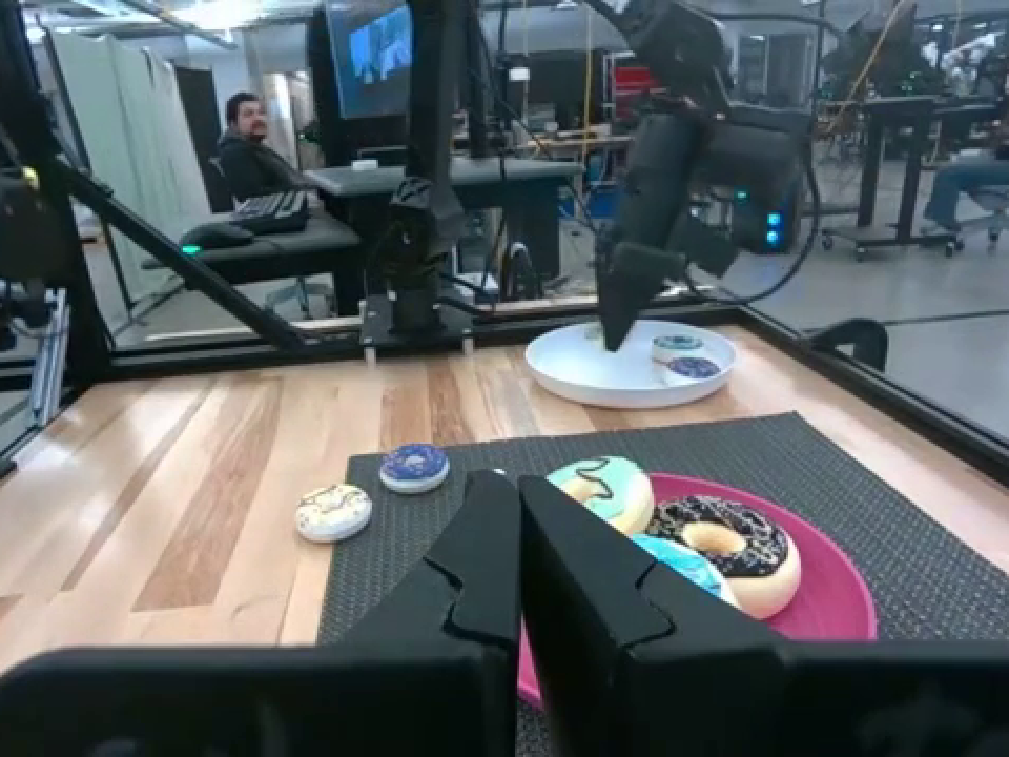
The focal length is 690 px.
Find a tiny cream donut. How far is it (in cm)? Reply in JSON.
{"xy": [337, 505], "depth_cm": 43.8}
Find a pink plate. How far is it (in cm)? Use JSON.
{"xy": [829, 612], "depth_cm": 31.3}
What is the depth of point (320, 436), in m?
0.57
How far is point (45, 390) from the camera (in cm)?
65.3
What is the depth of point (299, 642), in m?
0.34
